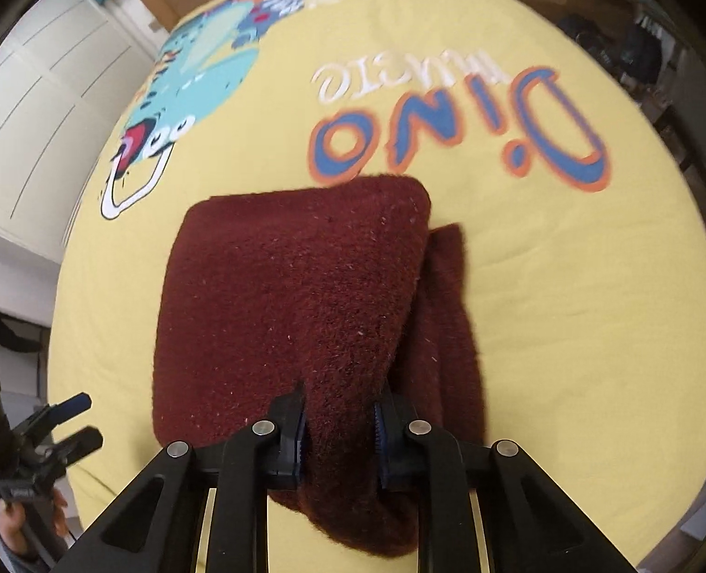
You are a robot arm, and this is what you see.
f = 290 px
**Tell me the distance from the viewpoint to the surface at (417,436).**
Approximately 71 mm

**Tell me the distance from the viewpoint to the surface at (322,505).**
Approximately 79 mm

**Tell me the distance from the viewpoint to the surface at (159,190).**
Approximately 366 mm

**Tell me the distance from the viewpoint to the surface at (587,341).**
Approximately 171 mm

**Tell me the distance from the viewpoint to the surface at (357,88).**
Approximately 311 mm

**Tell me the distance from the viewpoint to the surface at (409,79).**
Approximately 296 mm

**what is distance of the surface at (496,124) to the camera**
Approximately 244 mm

